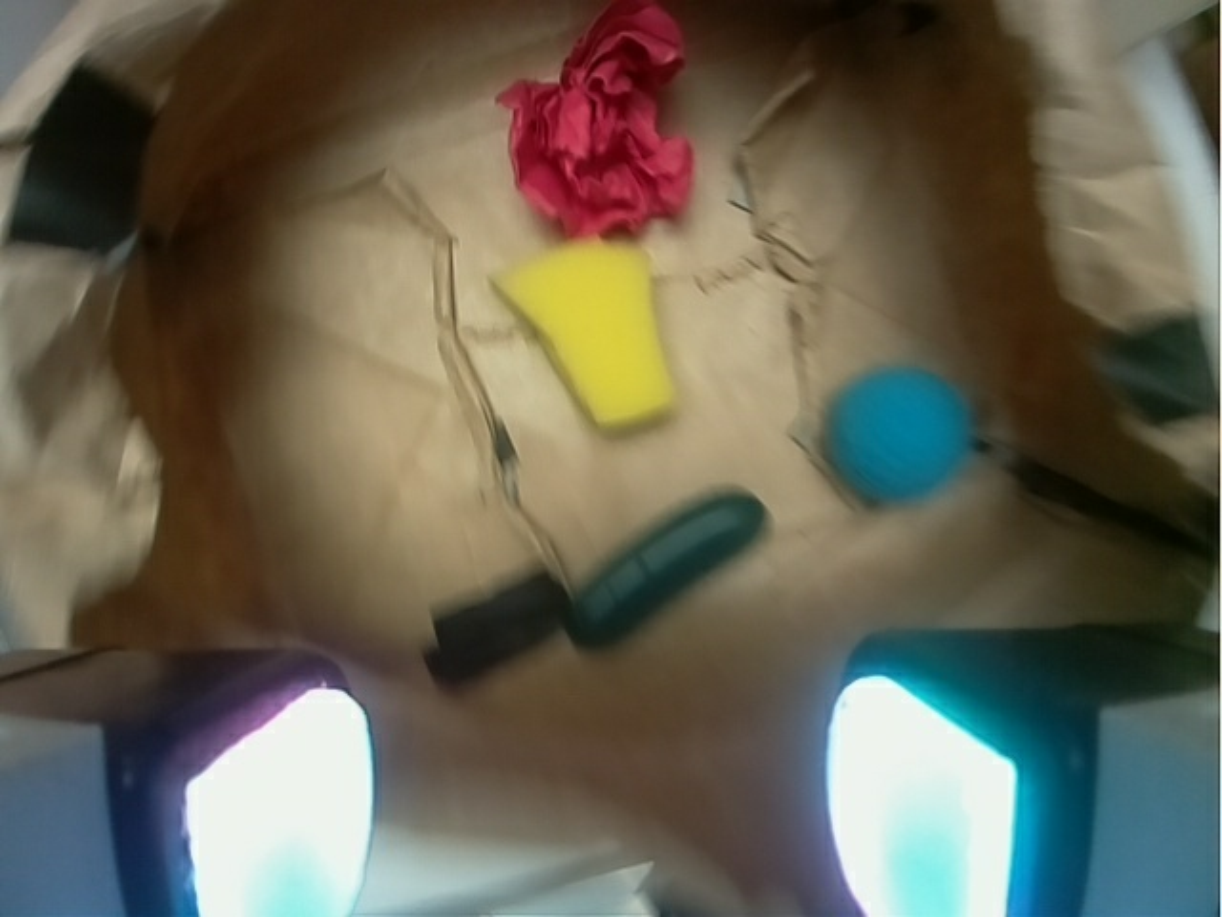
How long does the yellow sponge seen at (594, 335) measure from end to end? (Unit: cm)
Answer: Around 5.9 centimeters.
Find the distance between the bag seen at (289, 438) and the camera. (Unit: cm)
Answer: Around 21.3 centimeters.
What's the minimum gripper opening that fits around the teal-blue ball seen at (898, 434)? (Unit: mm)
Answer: Around 42 millimeters.
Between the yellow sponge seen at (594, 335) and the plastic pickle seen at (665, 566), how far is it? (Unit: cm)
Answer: Around 7.7 centimeters.
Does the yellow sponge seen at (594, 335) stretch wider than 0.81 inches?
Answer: Yes.
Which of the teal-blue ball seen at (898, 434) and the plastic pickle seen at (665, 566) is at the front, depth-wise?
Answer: The teal-blue ball.
